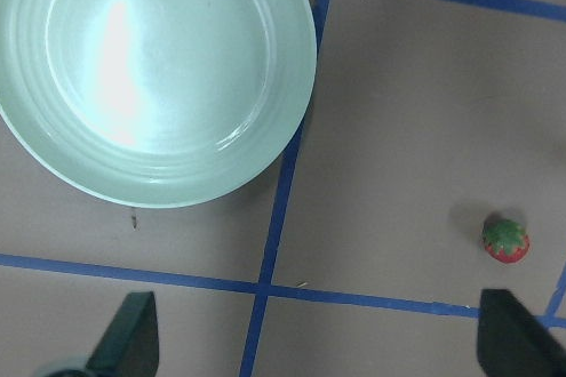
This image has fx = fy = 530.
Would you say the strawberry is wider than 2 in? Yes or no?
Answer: no
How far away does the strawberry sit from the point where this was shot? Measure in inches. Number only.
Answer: 15
